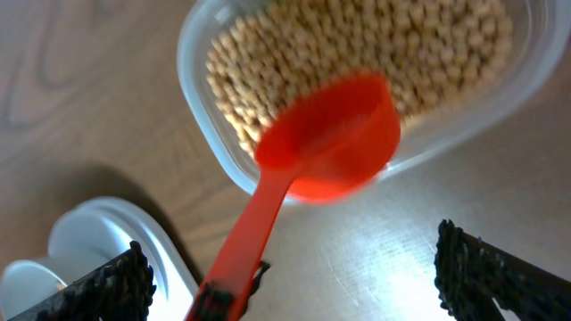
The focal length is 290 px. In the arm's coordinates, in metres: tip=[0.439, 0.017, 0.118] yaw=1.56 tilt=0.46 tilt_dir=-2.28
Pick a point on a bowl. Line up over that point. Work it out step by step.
Bowl: pixel (542, 21)
Spot straight below the gripper: (344, 184)
Error right in the image ≈ 0.082 m
Error up in the image ≈ 0.084 m
Image right, in the arm's axes = (cos(yaw), sin(yaw)) = (cos(1.56), sin(1.56)) = (0.011, 1.000)
Image up, in the arm's axes = (-sin(yaw), cos(yaw)) = (-1.000, 0.011)
Move = error right × image right + error up × image up = 0.082 × (0.011, 1.000) + 0.084 × (-1.000, 0.011) = (-0.083, 0.083) m
Goal = tip + move = (0.439, 0.017) + (-0.083, 0.083) = (0.356, 0.100) m
Length of the move = √((-0.083)² + 0.083²) = 0.117 m
Lined up to begin with (within 0.02 m)? 0.117 ≥ 0.02, so no
